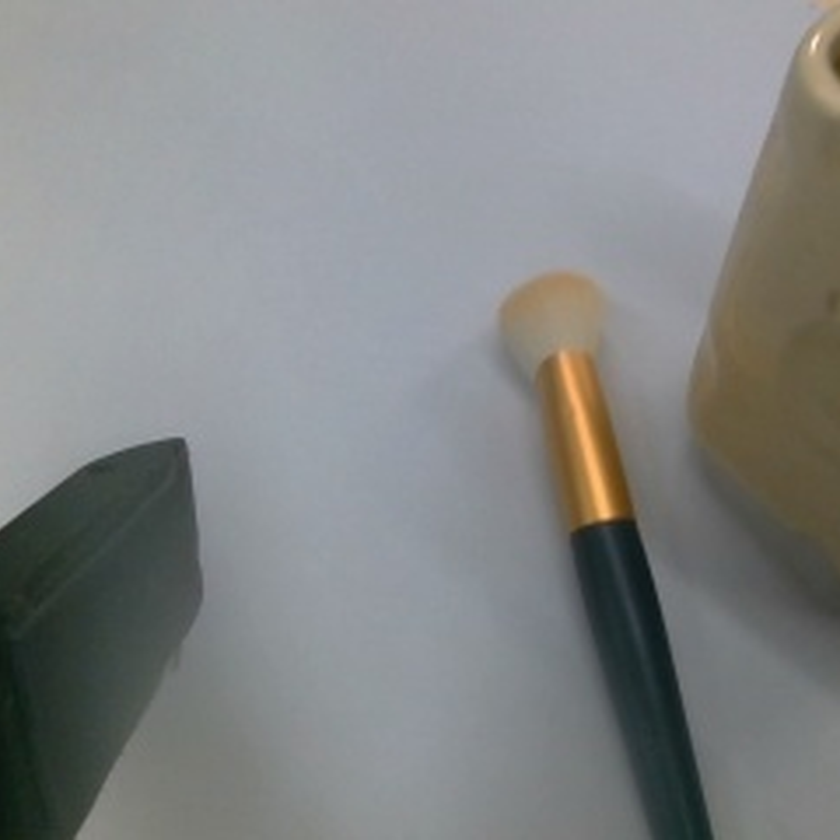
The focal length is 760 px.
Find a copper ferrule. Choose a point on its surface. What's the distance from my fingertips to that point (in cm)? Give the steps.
Where the fingertips would meet: pixel (531, 476), depth ~ 11.2 cm
Copper ferrule: pixel (579, 421), depth ~ 18.9 cm
Forward = object depth - fingertip depth = 18.9 - 11.2 = 7.7 cm
Right of the fingertips ~ 1.8 cm
Down from the fingertips ~ -0.8 cm
Distance = sqrt(forward**2 + right**2 + down**2) = sqrt(7.7**2 + 1.8**2 + (-0.8)**2) = 7.9 cm
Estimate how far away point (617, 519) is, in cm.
17.7
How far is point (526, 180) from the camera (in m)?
0.260
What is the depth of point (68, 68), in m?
0.310
